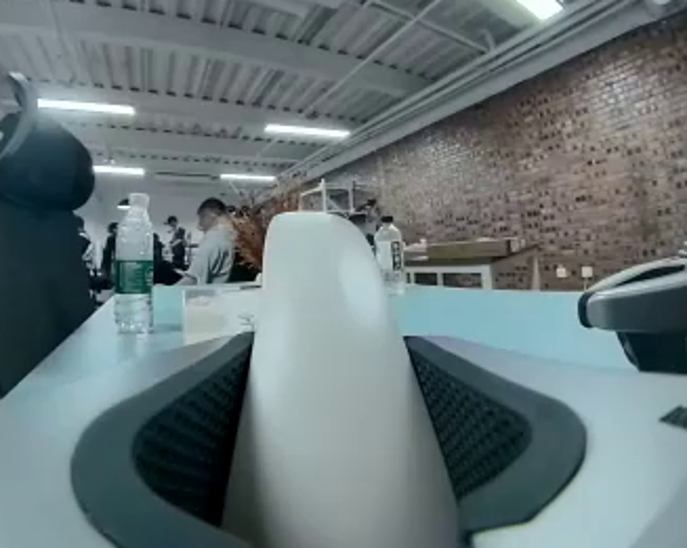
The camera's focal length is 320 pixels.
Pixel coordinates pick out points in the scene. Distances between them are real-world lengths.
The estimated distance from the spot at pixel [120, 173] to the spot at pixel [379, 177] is 462 cm.
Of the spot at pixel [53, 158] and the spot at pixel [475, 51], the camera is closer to the spot at pixel [53, 158].
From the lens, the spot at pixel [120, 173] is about 456 cm away.
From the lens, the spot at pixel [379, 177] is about 557 cm away.
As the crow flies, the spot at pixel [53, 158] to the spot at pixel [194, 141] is 549 cm.
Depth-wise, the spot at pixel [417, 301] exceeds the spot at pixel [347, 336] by 60 cm.
